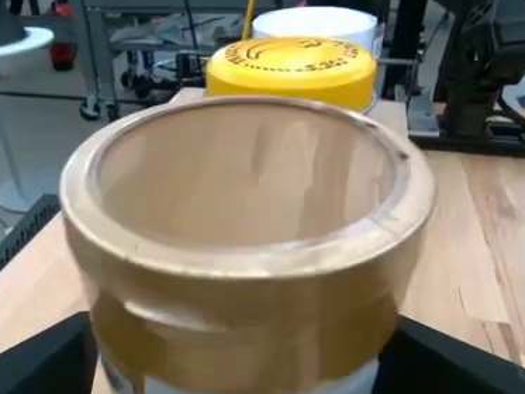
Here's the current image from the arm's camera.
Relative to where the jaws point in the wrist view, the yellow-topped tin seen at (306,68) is 2.4in up.
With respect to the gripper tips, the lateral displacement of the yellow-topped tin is 0.8in to the right.
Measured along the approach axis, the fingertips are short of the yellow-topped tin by 1.7in.
